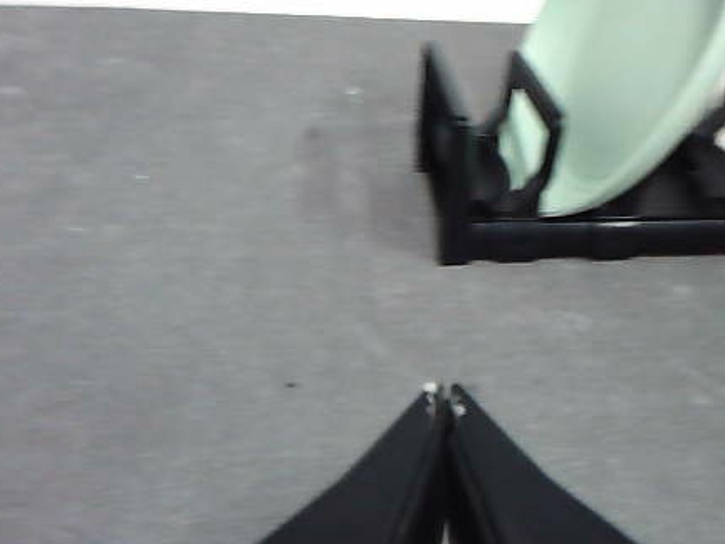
So how far away from us is the rack seen at (700, 230) in this picture?
Answer:
39.0 centimetres
depth of pixel (623, 428)
Answer:
29.2 centimetres
Distance from camera to the green plate seen at (641, 29): does it exceed 60 centimetres? Return a boolean.
Answer:
False
How far away does pixel (242, 376) sit from the point where this was shot?
Answer:
31.6 centimetres
